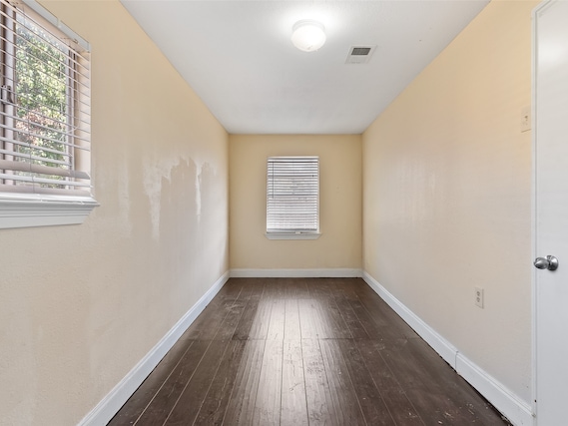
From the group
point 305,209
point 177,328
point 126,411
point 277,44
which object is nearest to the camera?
point 126,411

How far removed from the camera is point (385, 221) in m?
3.37

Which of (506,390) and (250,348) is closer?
(506,390)

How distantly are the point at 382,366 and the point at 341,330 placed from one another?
23.8 inches

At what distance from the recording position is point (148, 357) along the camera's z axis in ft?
6.34

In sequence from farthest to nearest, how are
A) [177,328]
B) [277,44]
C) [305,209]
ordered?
[305,209] > [177,328] > [277,44]

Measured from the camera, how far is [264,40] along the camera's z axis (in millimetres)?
1962

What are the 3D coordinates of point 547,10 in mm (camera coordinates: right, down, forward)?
(1198, -920, 1190)

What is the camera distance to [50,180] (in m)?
1.20

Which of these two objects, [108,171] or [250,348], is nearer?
[108,171]

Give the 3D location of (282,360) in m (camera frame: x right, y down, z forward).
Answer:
(-0.01, 1.11, 2.06)

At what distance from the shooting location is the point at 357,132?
4342mm

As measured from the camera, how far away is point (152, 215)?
205cm

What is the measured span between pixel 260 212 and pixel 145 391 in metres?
3.07

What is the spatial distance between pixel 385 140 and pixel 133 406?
3401mm

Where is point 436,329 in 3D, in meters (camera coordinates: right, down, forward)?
(1.24, 0.94, 2.16)

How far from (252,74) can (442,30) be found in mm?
1512

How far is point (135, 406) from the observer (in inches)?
64.5

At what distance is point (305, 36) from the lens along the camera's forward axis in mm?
1764

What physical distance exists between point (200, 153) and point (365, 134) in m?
2.54

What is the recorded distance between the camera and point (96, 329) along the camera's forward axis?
1456 millimetres

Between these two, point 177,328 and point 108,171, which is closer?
point 108,171

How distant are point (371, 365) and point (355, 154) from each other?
3303 mm
